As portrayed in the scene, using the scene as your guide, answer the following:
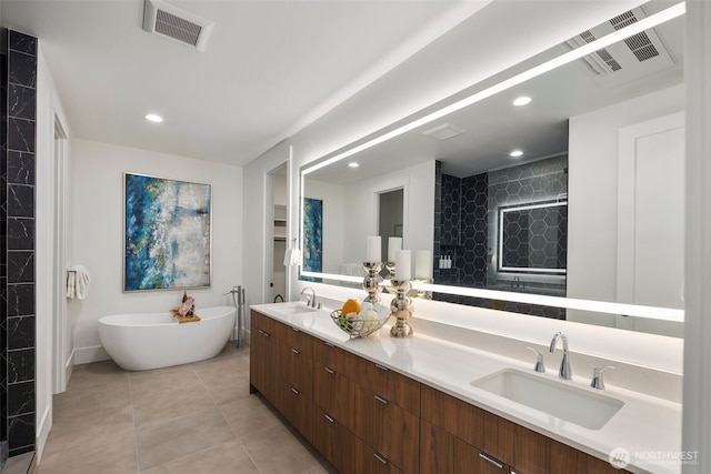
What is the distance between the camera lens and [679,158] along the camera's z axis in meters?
1.20

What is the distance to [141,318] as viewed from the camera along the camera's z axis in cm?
416

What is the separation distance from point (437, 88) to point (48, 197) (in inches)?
103

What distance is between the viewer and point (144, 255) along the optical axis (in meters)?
4.25

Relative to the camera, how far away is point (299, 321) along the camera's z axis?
8.17ft

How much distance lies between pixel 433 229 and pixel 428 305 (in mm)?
488

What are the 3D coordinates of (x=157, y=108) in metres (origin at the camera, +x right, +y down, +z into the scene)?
(-1.76, -1.14, 3.00)

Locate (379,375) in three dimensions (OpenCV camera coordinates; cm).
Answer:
(12, 67, 164)

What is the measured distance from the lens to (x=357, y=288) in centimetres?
282

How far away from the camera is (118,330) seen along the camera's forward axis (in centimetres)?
346

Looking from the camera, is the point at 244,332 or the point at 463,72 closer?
the point at 463,72

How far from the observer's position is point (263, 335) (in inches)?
114

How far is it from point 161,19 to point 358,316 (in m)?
2.00

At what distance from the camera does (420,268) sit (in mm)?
2201

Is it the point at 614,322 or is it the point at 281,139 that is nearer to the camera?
the point at 614,322

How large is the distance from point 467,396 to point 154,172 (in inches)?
178

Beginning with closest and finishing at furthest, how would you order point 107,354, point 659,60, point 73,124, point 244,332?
point 659,60, point 73,124, point 107,354, point 244,332

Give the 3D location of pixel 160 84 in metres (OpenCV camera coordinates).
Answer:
(-1.49, -1.16, 2.58)

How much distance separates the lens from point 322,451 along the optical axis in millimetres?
2033

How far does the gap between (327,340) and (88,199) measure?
3.67 metres

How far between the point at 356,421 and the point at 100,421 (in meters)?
2.20

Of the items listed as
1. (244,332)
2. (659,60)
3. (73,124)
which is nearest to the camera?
(659,60)
